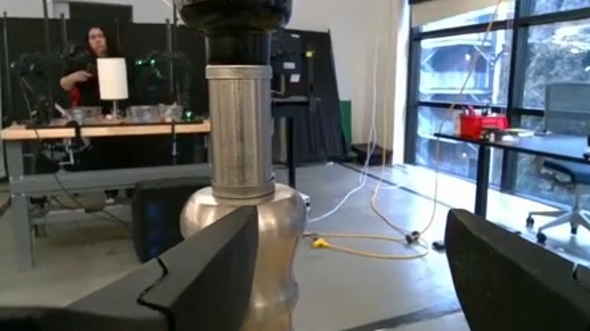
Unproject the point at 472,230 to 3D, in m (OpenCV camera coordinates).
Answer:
(0.038, 0.014, 0.091)

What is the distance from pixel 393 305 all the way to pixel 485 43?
312.3cm

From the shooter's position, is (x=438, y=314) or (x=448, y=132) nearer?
(x=438, y=314)

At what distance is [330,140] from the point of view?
5340mm

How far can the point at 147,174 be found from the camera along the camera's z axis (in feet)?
8.917

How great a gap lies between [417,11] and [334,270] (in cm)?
363.9

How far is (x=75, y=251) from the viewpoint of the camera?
2.843m

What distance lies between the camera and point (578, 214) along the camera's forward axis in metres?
2.991

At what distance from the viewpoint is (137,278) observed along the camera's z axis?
69 mm

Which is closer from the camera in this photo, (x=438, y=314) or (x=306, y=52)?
(x=438, y=314)

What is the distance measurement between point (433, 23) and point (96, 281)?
4241 millimetres

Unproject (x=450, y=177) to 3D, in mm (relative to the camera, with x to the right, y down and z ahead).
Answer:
(1681, 128, 4590)

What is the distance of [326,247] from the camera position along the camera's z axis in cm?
290.5

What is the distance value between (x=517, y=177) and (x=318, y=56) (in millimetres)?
2598

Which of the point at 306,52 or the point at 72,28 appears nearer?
the point at 306,52

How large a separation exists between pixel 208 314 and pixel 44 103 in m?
3.181

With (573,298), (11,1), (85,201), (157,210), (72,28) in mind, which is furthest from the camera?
(11,1)

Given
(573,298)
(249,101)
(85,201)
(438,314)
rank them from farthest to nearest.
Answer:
(85,201) → (438,314) → (249,101) → (573,298)

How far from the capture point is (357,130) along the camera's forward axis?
5.405m

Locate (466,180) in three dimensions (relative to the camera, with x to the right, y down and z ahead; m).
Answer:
(1.785, 0.151, 4.413)

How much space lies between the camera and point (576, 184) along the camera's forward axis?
9.209 ft

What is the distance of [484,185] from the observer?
2871mm

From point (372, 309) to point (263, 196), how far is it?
2176 mm
